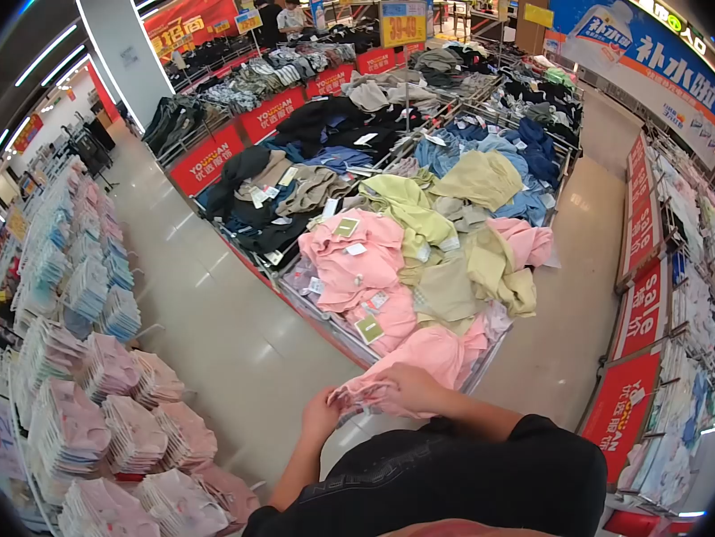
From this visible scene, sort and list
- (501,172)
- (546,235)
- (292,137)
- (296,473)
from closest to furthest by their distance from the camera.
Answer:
(296,473), (546,235), (501,172), (292,137)

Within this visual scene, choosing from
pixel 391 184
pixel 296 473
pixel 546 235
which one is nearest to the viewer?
pixel 296 473

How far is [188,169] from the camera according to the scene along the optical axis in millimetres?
1896

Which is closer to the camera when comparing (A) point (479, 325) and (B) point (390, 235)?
(A) point (479, 325)

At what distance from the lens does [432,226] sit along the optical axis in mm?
909

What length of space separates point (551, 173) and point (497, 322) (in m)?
0.859

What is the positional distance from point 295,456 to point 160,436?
0.890 m

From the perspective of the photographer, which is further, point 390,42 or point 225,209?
point 225,209

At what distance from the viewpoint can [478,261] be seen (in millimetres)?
780

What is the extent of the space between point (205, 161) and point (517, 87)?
266.6cm

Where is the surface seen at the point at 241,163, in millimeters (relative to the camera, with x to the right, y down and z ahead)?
(-509, -460, 1067)

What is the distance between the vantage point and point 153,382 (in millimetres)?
1066

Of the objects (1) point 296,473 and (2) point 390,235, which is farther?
(2) point 390,235

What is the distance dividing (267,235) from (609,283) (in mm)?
2442

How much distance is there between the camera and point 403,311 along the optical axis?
32.36 inches

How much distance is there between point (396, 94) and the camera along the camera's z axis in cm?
137.5

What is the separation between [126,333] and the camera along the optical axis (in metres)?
1.325

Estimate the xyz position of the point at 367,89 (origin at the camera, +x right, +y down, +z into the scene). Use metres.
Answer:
(0.056, -1.093, 1.420)

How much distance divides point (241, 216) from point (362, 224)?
555mm

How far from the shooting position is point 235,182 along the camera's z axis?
107.9 centimetres

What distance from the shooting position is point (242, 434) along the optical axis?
5.446 feet

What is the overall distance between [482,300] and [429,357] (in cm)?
25.7

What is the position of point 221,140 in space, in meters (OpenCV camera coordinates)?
(-1.170, -1.093, 1.965)
